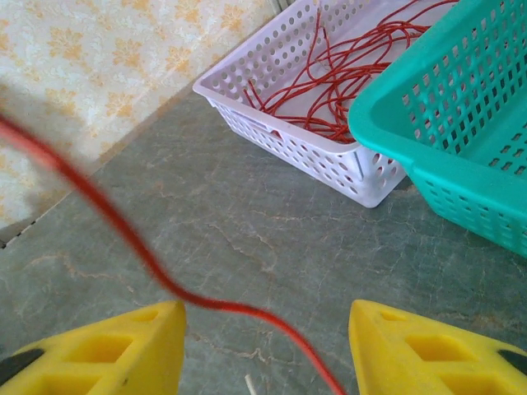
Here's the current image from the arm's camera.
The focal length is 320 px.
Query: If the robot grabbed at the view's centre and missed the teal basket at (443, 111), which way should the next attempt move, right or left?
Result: Right.
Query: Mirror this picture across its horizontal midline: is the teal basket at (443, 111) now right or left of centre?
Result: Right.
